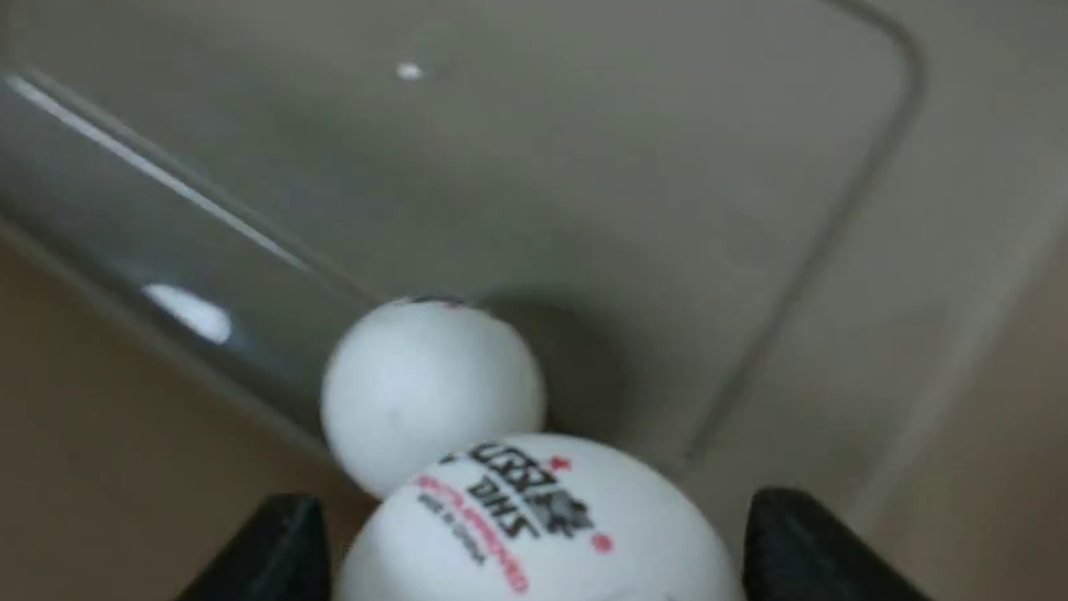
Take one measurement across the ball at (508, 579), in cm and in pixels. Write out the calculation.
Real size ~ 3.4 cm
Endpoints: (337, 579), (738, 579)
Apparent size = 738 - 337 = 401 px
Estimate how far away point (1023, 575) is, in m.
0.174
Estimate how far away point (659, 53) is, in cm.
23.4
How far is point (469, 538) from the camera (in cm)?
9.6
